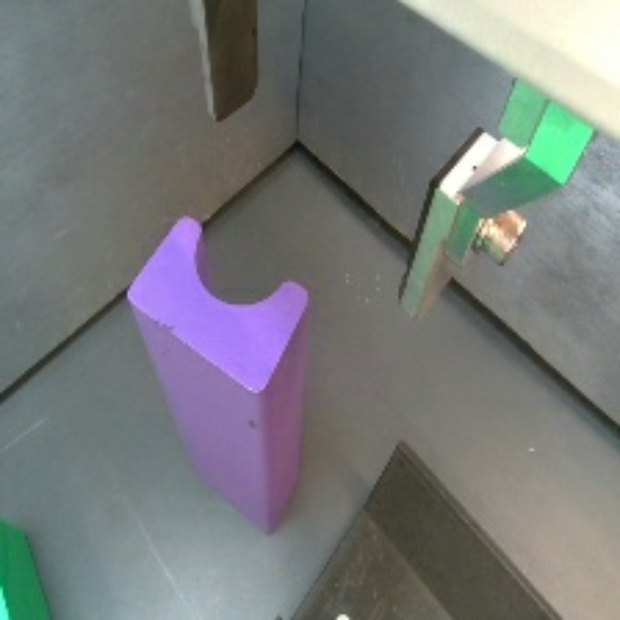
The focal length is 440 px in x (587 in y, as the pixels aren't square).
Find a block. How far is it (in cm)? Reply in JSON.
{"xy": [231, 377], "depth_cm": 14.4}
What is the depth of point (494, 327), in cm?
32.7
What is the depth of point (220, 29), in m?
0.16
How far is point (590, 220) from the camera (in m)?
0.29
